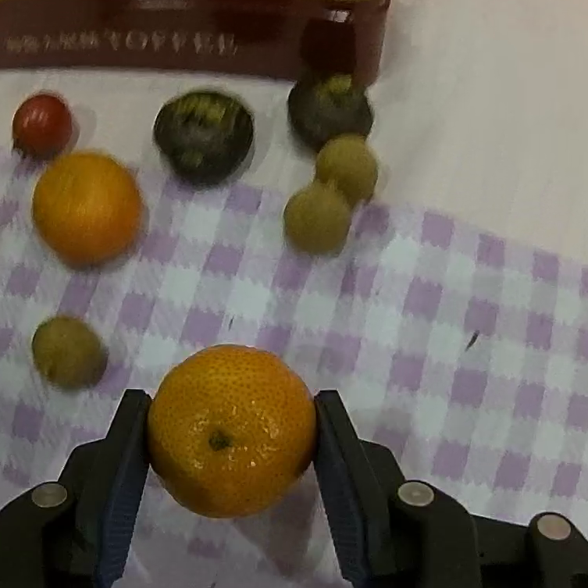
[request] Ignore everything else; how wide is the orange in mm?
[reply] 37 mm.
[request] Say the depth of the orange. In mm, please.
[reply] 96 mm.
